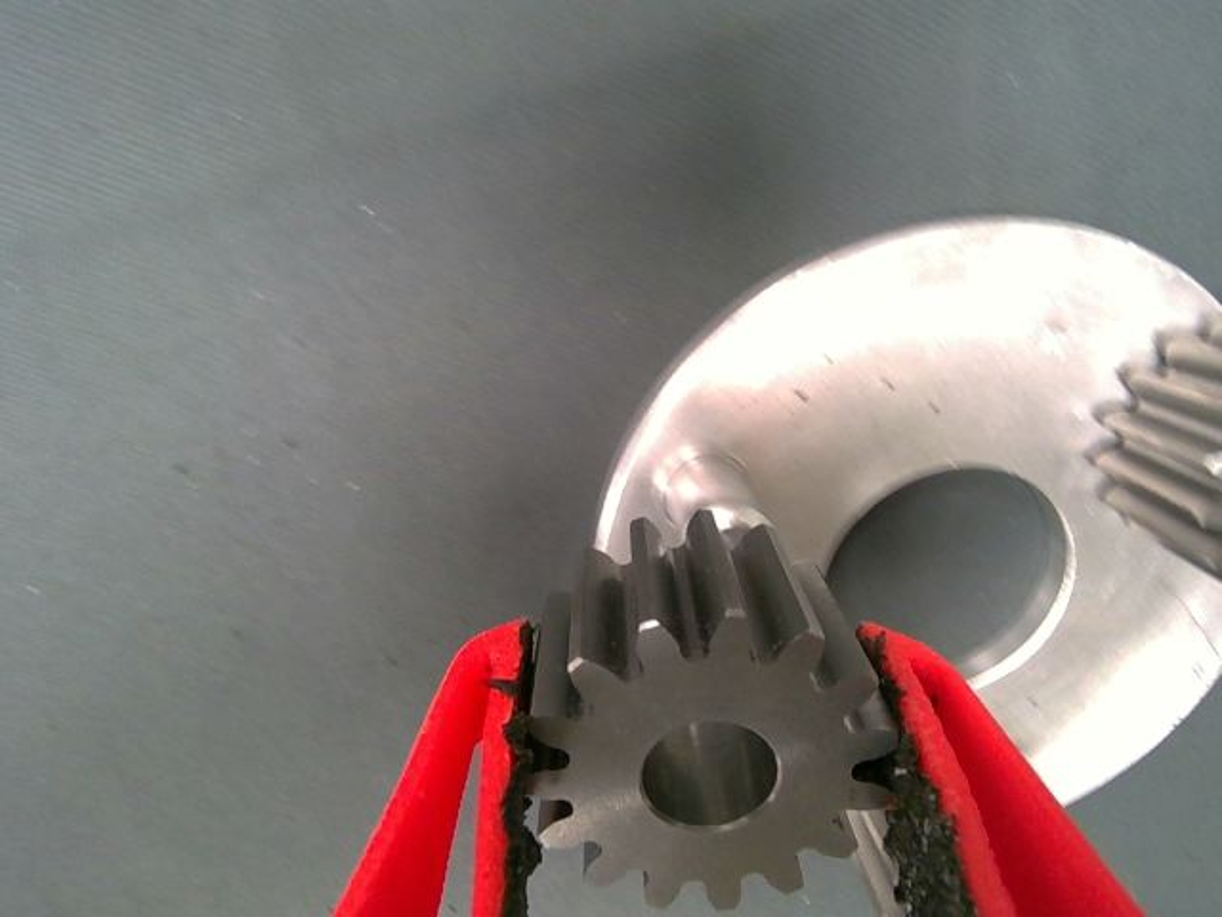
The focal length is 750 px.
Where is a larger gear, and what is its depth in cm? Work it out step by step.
Location: (707, 702)
Edge pixels: (531, 709), (884, 709)
Size in pixels = 884 - 531 = 353 px
True size: about 3.8 cm
Distance = focal length * true size / size in pixels = 750 * 3.8 / 353 = 8.1 cm
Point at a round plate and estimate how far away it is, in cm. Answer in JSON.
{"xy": [923, 352], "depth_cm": 13.2}
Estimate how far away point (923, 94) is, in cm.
12.5
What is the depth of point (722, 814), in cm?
8.5
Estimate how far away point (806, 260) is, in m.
0.13
